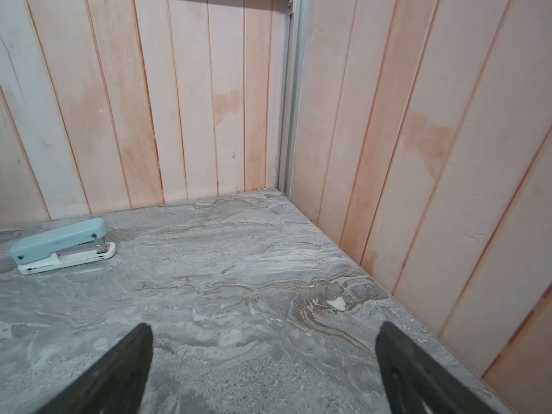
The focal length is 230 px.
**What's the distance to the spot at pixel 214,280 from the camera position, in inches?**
Close to 11.8 inches.

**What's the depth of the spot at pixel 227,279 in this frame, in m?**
Roughly 0.304 meters.

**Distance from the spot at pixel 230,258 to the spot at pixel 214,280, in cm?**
I'd say 4.4 centimeters.

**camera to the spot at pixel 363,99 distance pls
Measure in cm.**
Looks like 37.2 centimeters.

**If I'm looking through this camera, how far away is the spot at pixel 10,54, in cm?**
About 31.9 centimeters.

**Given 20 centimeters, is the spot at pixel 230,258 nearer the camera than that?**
no

